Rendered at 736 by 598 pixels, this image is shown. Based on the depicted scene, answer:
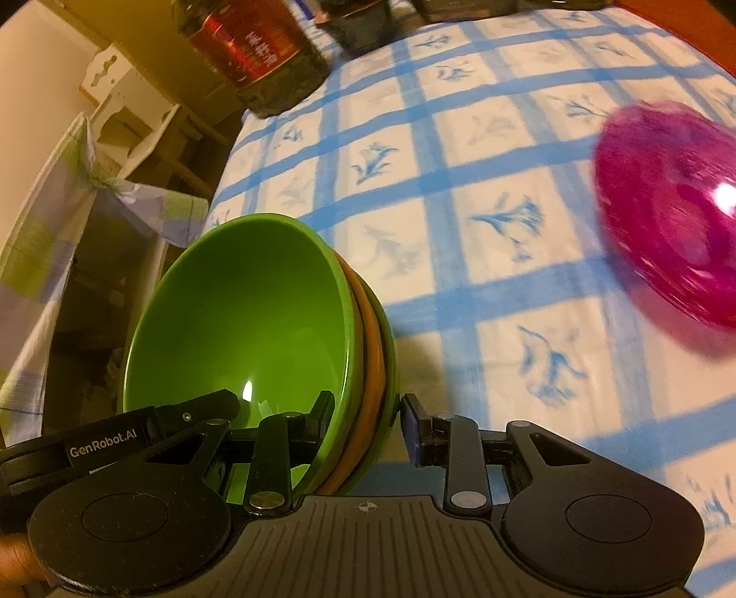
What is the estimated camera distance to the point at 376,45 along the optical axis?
42.0 centimetres

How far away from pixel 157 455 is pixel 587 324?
229mm

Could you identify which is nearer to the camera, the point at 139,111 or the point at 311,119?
the point at 311,119

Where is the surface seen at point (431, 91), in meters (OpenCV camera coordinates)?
(0.073, -0.261, 0.329)

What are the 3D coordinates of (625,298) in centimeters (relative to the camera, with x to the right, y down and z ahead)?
(17.0, -1.3, 18.0)

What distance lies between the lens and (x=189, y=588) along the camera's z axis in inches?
1.29

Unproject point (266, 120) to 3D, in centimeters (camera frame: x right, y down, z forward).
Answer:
(-16.6, -32.2, 47.7)

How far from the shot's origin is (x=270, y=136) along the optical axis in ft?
1.459

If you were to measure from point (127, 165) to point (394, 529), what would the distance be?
5.829ft

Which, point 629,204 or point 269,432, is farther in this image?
point 629,204

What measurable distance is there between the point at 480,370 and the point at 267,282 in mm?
141

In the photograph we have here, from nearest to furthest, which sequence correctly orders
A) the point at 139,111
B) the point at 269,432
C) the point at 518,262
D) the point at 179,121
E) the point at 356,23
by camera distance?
the point at 269,432
the point at 518,262
the point at 356,23
the point at 139,111
the point at 179,121

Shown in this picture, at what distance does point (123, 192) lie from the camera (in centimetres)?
63.6

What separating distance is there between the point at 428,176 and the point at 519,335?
163 millimetres

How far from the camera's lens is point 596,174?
173 millimetres

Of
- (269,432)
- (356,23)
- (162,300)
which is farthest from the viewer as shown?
(356,23)

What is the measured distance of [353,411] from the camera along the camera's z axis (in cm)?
10.6

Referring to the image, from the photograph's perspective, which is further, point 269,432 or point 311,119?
point 311,119

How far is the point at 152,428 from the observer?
11.0 centimetres

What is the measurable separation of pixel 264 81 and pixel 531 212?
43.4 centimetres

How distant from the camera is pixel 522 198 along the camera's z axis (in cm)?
23.8

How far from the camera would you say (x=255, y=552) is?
1.68 inches

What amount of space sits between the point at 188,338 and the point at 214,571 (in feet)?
0.528
